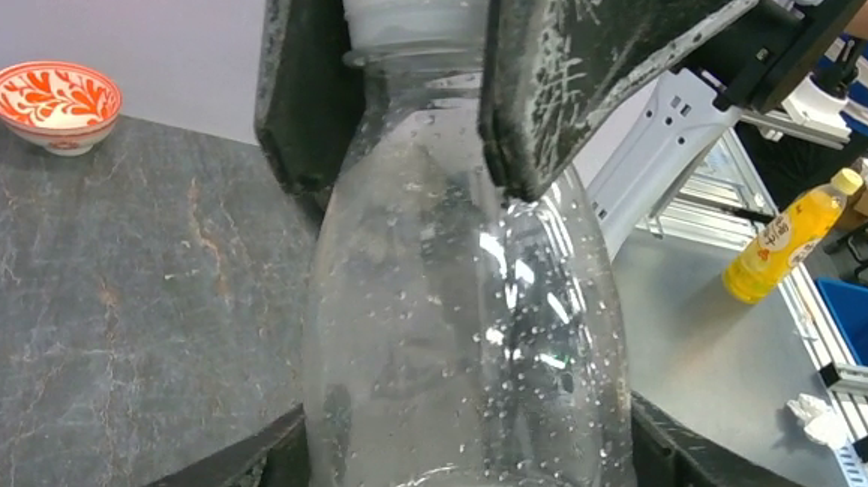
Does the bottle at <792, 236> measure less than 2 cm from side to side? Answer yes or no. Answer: no
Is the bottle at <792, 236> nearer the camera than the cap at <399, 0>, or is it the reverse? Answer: the cap
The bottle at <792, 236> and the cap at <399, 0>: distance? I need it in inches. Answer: 31.7 in
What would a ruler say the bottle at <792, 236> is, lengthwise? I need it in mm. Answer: 220 mm
